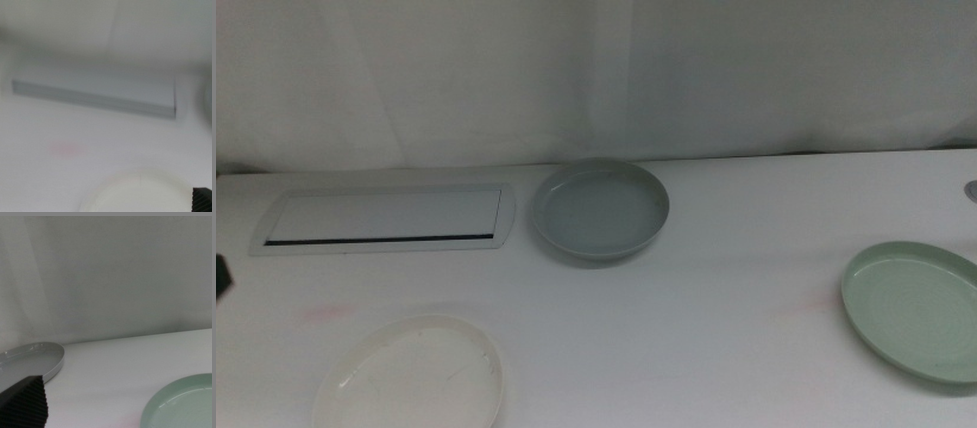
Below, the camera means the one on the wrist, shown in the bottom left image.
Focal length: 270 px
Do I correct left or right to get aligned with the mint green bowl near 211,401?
Right

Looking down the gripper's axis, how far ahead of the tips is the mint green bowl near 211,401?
Approximately 21.9 cm

